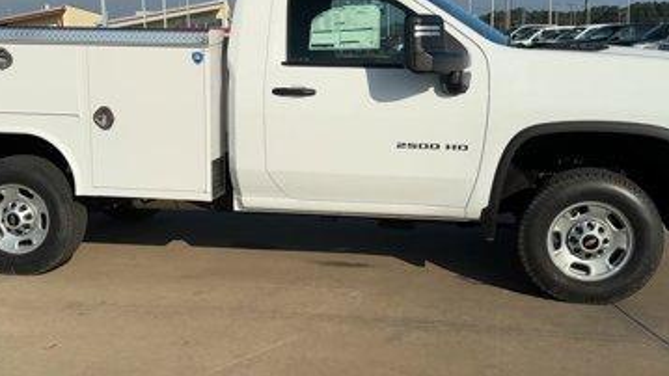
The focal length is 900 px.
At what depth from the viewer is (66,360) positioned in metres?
4.65

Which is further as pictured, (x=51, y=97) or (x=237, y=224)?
(x=237, y=224)

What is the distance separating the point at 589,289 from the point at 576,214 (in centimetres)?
46

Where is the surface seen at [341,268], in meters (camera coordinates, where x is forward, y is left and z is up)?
(6.39, -0.05, -0.57)

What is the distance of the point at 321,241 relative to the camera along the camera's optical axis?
7165 mm

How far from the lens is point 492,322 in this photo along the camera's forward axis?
5.27 metres

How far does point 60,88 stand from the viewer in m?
5.83

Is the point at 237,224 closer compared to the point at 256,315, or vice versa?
the point at 256,315

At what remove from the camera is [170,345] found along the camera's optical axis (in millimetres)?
4864

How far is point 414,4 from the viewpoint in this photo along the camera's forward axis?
18.2ft

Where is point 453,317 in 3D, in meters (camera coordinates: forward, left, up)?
(5.37, -0.71, -0.77)

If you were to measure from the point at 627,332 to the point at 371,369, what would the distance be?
1.60 meters

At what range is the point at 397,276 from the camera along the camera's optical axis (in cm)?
621

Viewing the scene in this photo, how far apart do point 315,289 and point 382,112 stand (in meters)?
1.26

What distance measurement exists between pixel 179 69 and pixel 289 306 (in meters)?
1.65

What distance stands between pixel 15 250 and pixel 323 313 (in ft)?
7.49

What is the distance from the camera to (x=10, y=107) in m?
5.91

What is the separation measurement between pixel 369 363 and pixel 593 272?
70.0 inches

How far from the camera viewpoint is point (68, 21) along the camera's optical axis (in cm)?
1377

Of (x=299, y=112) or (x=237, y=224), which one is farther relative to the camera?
(x=237, y=224)

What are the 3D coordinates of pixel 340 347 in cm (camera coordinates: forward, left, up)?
(485, -3, -86)
